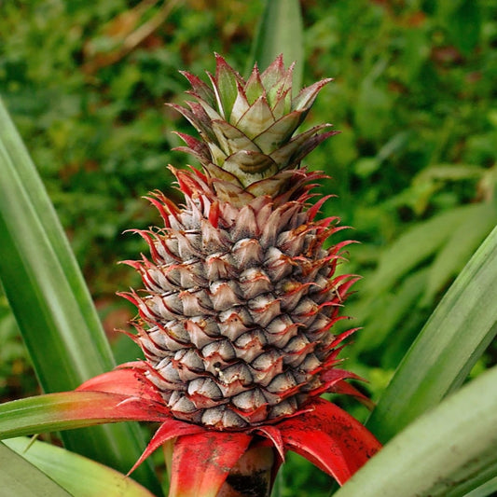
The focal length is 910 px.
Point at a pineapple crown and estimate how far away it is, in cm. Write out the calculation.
Position in the image: (250, 125)
Opposite edges: (170, 104), (336, 132)
Size in the image = sqrt((336 - 170)**2 + (132 - 104)**2) = 168 px
Real size ~ 9.2 cm
Depth = focal length * real size / size in the image = 910 * 9.2 / 168 = 49.8 cm
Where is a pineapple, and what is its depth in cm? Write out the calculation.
Position in the image: (238, 302)
Opposite edges: (227, 496), (253, 71)
Size in the image = sqrt((253 - 227)**2 + (496 - 71)**2) = 426 px
Real size ~ 23.5 cm
Depth = focal length * real size / size in the image = 910 * 23.5 / 426 = 50.2 cm
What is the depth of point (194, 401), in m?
0.501
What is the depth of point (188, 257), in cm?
50.8
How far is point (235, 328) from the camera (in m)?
0.499
